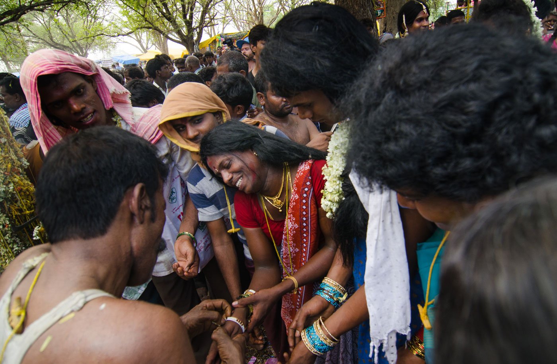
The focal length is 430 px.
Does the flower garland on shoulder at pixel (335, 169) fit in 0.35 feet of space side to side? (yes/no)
Yes
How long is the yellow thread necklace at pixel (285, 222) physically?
Roughly 1.2 feet.
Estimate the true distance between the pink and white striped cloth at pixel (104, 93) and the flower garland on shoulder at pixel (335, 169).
Looks like 3.1 feet.
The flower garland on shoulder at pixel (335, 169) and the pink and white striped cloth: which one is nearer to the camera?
The flower garland on shoulder sits closer.
